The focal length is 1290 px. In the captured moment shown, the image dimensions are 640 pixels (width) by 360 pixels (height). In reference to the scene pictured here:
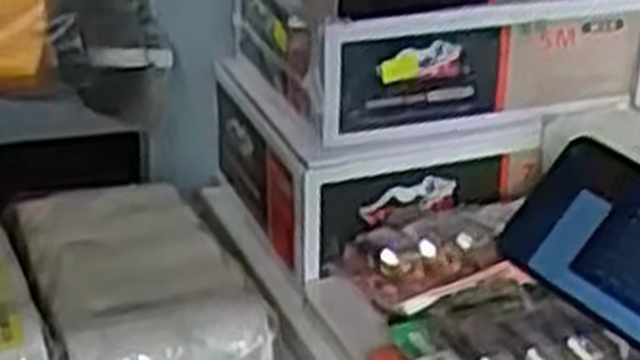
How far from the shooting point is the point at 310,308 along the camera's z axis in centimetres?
74.6

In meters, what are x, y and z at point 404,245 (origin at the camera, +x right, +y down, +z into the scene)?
(0.043, 0.033, 0.656)

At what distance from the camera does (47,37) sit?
31.30 inches

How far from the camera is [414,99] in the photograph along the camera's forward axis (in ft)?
2.421

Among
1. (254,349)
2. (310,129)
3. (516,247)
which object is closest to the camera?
(254,349)

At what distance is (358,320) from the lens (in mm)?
733

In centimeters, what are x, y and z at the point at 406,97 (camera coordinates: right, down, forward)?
(5.0, -4.7, 73.6)

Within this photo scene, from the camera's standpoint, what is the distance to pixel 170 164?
0.885 m

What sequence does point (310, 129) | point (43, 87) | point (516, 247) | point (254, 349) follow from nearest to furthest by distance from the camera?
point (254, 349) < point (516, 247) < point (310, 129) < point (43, 87)

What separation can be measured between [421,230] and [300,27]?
0.135 m

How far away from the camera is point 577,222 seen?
24.85 inches

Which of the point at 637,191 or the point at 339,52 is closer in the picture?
the point at 637,191

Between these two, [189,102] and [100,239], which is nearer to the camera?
[100,239]

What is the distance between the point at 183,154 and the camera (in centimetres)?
88.4

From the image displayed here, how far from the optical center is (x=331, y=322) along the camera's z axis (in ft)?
2.437

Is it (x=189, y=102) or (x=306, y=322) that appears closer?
(x=306, y=322)

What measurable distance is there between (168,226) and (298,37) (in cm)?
12.8

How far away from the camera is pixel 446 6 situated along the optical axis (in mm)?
720

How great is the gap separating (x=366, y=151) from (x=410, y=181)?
0.112 feet

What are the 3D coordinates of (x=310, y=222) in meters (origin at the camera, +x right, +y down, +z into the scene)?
(-0.005, 0.024, 0.733)

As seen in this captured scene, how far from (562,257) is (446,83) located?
16.0 cm

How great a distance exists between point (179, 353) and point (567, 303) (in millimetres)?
192

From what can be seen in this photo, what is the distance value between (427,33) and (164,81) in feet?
0.639
